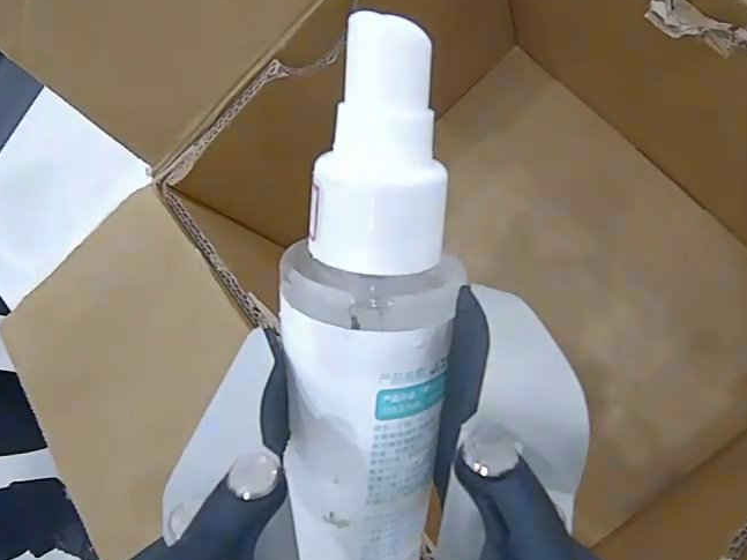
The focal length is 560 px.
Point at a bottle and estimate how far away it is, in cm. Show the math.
Position in the image: (371, 284)
Edge pixels: (281, 314), (454, 314)
Size in the image = 454 − 281 = 173 px
True size ≈ 3.2 cm
Depth = focal length × true size / size in the image = 560 × 3.2 / 173 = 10.4 cm
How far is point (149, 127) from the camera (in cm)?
28.4
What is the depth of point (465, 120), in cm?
40.3
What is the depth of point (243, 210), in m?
0.35
